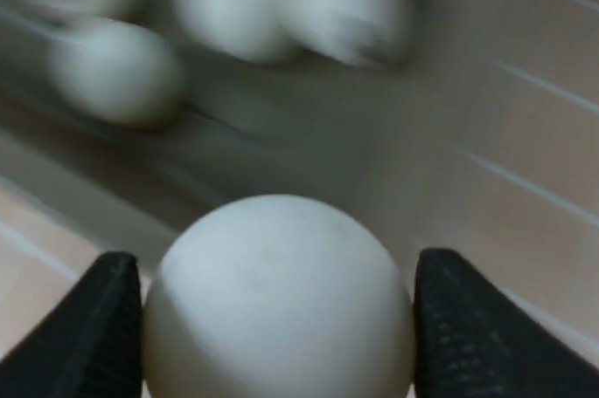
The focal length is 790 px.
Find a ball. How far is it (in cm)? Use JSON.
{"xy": [278, 310], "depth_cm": 9.8}
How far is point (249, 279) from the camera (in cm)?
10.2
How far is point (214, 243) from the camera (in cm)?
11.0
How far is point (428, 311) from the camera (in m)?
0.105
